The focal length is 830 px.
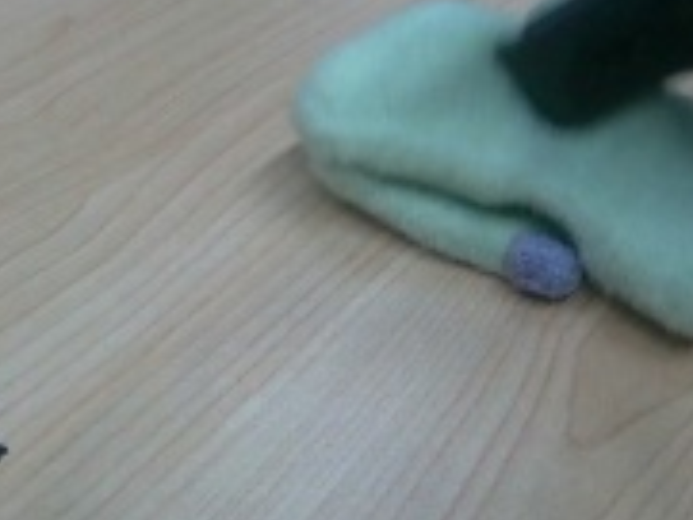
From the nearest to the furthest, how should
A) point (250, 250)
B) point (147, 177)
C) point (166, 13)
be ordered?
1. point (250, 250)
2. point (147, 177)
3. point (166, 13)

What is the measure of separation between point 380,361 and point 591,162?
6.2cm

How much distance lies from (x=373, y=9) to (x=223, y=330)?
0.508ft

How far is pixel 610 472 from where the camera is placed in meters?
0.149

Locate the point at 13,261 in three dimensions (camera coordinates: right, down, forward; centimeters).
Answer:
(-7.9, 0.0, 19.3)

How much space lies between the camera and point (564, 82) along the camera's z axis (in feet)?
0.575

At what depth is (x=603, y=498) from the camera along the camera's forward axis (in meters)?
0.145

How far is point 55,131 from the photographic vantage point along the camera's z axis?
23.5 cm

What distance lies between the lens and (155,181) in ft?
0.706

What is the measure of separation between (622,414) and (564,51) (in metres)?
0.073

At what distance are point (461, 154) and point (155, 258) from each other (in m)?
0.074

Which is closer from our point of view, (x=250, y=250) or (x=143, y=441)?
(x=143, y=441)

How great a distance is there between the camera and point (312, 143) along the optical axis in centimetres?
19.2

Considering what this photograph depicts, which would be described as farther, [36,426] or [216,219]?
[216,219]

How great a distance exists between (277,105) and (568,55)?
96 millimetres

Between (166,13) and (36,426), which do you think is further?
(166,13)

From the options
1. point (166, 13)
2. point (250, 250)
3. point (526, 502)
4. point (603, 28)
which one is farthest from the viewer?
point (166, 13)

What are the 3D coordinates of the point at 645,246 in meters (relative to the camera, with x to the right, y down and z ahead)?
(0.058, -0.003, 0.166)

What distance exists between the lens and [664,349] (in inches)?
6.66

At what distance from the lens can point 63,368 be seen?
0.553ft

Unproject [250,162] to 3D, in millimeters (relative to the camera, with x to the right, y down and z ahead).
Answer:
(-26, -26, 221)

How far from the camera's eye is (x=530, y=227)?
7.06 inches

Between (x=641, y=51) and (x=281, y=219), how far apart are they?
8.9 cm
